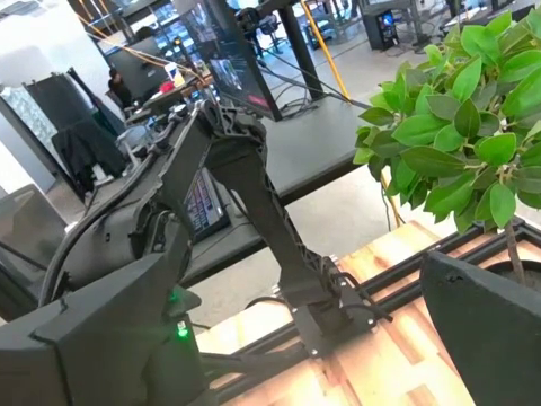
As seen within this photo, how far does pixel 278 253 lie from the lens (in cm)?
52.3

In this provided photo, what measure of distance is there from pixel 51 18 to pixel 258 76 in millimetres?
4522

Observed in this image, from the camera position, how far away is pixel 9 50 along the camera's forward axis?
3.953 meters

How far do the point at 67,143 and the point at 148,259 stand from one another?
3.886m

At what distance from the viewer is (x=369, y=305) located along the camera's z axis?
2.043 ft

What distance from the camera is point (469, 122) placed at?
279 millimetres

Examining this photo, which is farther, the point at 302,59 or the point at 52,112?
the point at 52,112

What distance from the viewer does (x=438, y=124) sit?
30.2cm

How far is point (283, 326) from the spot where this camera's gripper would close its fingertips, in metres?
0.614

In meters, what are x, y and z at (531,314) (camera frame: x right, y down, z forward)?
(0.050, 0.021, 0.070)

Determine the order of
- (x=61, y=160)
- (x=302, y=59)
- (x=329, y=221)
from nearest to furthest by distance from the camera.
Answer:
(x=302, y=59), (x=329, y=221), (x=61, y=160)

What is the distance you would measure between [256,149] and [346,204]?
1990 mm

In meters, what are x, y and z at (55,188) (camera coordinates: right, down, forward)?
(-2.468, -0.162, 4.106)

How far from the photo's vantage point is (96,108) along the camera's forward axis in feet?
12.408

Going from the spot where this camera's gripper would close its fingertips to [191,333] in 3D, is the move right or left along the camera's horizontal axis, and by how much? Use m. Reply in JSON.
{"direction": "left", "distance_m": 0.059}

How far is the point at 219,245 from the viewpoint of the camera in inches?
36.27

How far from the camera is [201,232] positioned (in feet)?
3.155

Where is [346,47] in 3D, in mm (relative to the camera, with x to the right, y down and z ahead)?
(1166, -2385, 5635)

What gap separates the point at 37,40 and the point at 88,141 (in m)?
1.611

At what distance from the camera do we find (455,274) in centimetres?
9.2

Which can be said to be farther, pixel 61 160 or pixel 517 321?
pixel 61 160

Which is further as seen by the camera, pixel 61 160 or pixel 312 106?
pixel 61 160

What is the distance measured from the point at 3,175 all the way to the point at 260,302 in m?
4.302

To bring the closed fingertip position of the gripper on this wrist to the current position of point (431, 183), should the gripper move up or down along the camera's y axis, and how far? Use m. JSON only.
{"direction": "up", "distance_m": 0.037}

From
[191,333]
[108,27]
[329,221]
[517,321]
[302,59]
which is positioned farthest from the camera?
[108,27]

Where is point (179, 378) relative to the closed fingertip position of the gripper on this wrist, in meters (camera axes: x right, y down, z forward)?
(-0.062, 0.085, 0.103)

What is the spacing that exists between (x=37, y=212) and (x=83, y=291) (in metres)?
2.893
